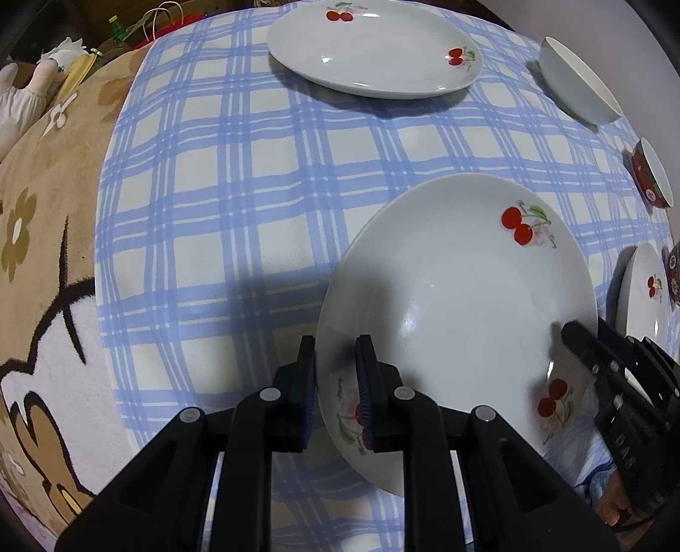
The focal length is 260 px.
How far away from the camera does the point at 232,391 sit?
0.394 feet

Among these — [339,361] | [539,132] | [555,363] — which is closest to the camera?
[339,361]

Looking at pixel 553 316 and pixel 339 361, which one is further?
pixel 553 316

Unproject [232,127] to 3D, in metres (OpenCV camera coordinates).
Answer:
(-0.071, -0.098, 0.145)

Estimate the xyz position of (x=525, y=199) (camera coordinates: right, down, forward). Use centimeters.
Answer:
(11.2, -4.6, 12.6)

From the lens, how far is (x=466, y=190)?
0.406 ft

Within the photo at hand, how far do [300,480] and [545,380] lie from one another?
16.9 cm

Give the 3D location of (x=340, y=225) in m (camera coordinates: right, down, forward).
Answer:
(0.000, -0.027, 0.140)

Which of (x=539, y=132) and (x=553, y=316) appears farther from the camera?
(x=539, y=132)

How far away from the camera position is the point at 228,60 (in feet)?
0.523

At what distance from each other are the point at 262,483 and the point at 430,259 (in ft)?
0.409

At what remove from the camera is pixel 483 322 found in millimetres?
138

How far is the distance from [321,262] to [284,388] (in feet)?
0.234

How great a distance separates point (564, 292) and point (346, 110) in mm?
196

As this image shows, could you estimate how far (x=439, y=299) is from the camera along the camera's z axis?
0.448 feet

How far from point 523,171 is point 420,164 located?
0.293 feet

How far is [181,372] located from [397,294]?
0.404 ft

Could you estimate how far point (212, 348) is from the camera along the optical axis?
0.122 metres

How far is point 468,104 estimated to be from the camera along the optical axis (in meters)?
0.162

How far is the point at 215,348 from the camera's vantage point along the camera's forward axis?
0.122 meters

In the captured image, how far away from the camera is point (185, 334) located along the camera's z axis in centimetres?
12.1

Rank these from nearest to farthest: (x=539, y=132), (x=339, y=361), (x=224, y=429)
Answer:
(x=224, y=429) → (x=339, y=361) → (x=539, y=132)

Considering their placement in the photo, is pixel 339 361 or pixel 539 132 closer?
pixel 339 361
